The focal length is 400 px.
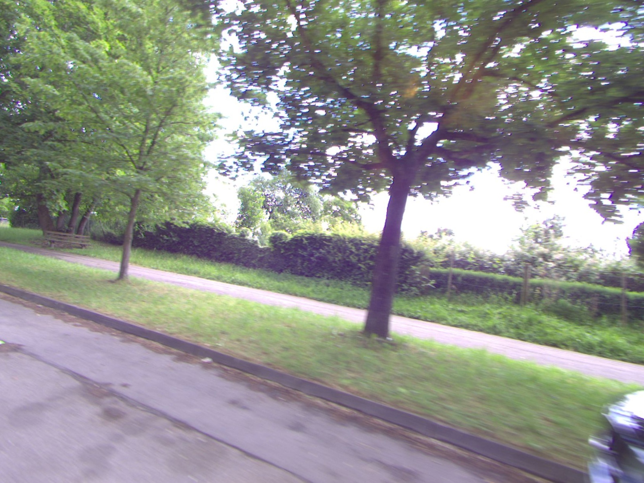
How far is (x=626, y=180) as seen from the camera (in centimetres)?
599

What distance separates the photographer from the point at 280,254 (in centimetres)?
1743

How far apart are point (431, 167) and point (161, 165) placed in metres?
6.44

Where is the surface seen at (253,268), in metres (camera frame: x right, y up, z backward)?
(-3.16, -1.20, -18.31)

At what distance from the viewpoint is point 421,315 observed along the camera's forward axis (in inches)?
489

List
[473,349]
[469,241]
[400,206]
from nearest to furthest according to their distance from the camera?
[400,206]
[473,349]
[469,241]

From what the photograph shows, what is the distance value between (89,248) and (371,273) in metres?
17.8

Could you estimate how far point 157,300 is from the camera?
7.82 metres

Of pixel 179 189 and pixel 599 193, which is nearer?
pixel 599 193

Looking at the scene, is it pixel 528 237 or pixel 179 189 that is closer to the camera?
pixel 179 189

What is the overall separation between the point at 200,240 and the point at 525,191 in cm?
1618

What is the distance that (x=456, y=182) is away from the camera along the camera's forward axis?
6.74m

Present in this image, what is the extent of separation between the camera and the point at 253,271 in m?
17.8

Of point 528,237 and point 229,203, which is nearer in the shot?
point 528,237

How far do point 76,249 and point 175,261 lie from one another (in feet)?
21.0

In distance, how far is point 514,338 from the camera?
35.6 feet

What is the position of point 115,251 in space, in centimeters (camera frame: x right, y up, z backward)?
(-1173, -56, -2261)

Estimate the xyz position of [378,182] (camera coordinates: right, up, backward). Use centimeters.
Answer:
(139, 139, -980)

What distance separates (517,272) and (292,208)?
1014 inches

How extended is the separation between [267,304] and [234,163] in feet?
12.7

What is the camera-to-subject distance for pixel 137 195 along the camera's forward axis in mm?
9664

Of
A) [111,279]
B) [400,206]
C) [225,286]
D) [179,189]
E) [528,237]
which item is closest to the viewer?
[400,206]

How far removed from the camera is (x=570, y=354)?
947 centimetres
